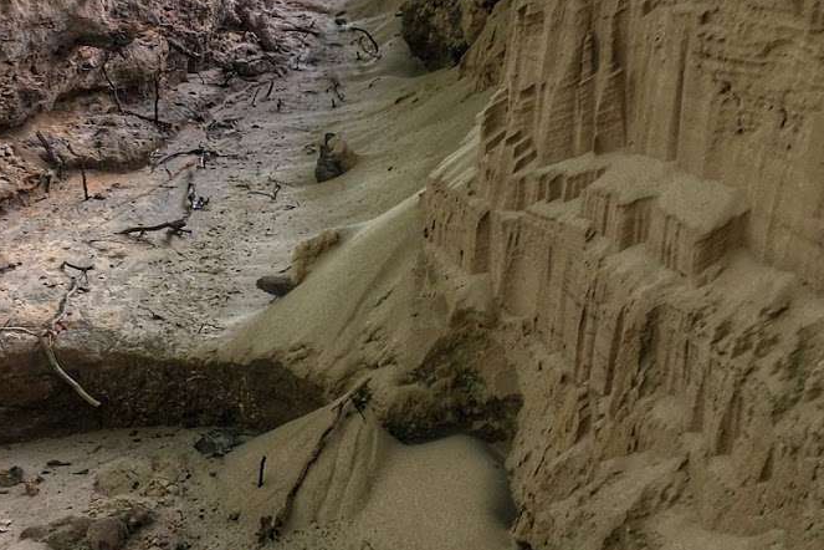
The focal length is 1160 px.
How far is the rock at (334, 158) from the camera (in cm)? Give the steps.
Edges: (329, 132), (329, 181)
Real span ≈ 29.6 cm
Span in pixels = 181 - 132 = 49 px
Distance from the camera = focal length * real span / span in pixels = 1160 * 29.6 / 49 = 700.7 cm
